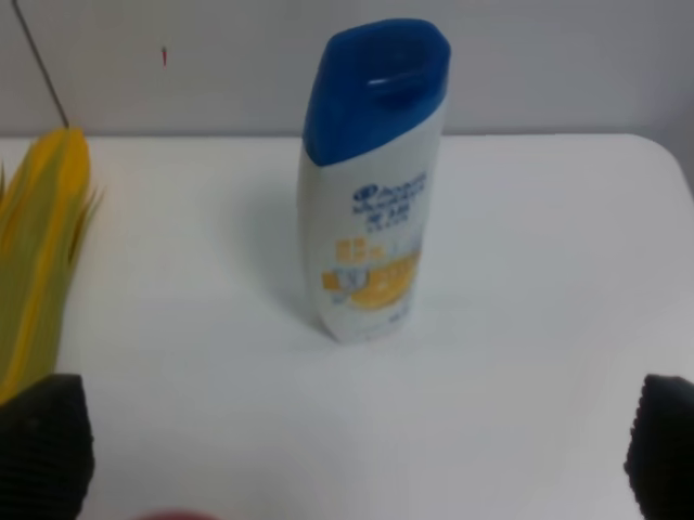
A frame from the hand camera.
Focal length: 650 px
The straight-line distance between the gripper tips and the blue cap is 13.4 cm.
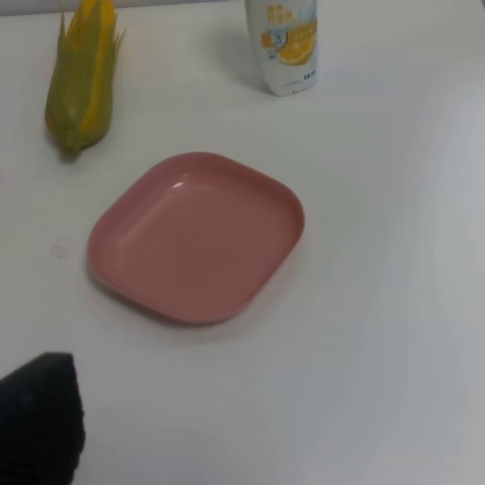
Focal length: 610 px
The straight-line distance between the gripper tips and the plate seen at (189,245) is 35.2 cm.
